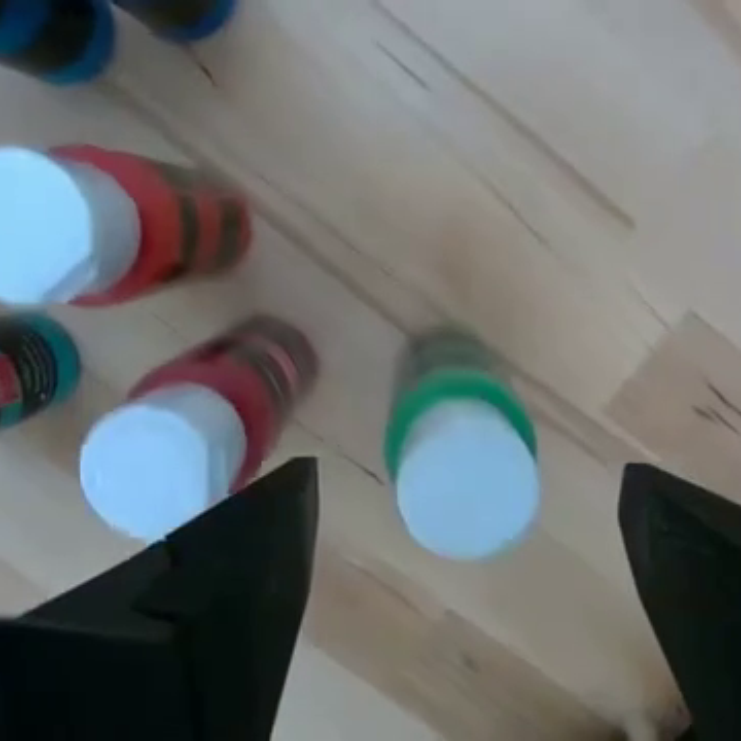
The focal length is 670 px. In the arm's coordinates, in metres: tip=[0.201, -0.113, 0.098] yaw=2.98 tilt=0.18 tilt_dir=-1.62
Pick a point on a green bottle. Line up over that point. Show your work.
Green bottle: at (460, 445)
Spot straight below the gripper: (470, 457)
Gap right in the picture ≈ -0.001 m
Gap up in the picture ≈ 0.002 m
Picture right, in the arm's axes = (cos(yaw), sin(yaw)) = (cos(2.98), sin(2.98)) = (-0.987, 0.161)
Picture up, in the arm's axes = (-sin(yaw), cos(yaw)) = (-0.161, -0.987)
Move = gap right × picture right + gap up × picture up = -0.001 × (-0.987, 0.161) + 0.002 × (-0.161, -0.987) = (0.001, -0.002) m
Target = tip + move = (0.201, -0.113) + (0.001, -0.002) = (0.202, -0.115) m
Length of the move = √(0.001² + (-0.002)²) = 0.002 m
Lined up to begin with (within 0.02 m)? 0.002 < 0.02, so yes
